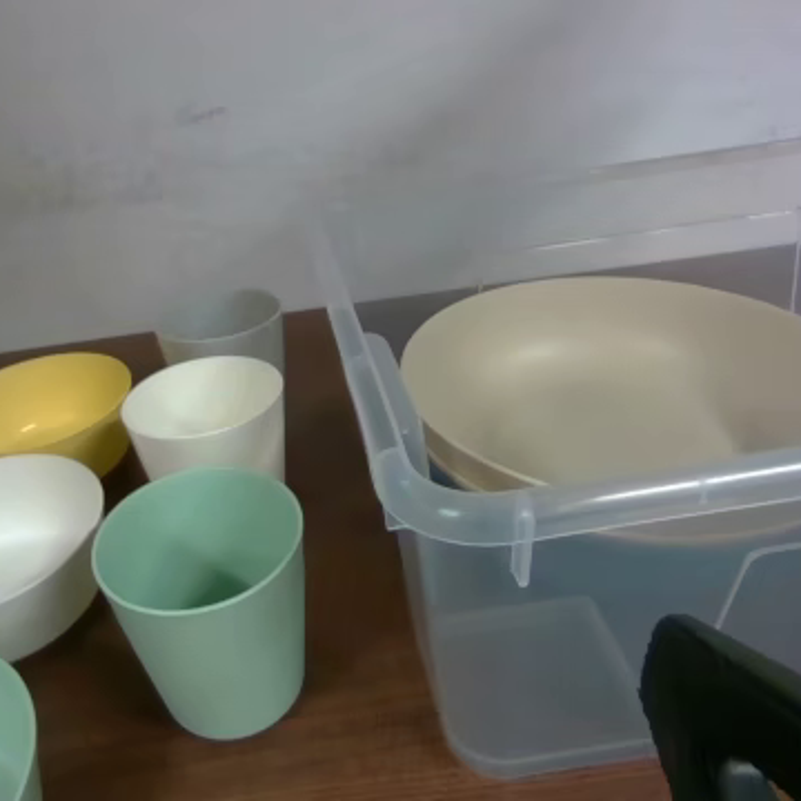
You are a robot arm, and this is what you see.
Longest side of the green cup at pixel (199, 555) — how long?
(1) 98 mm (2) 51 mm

(1)

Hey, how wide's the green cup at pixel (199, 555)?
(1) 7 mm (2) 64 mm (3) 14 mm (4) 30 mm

(2)

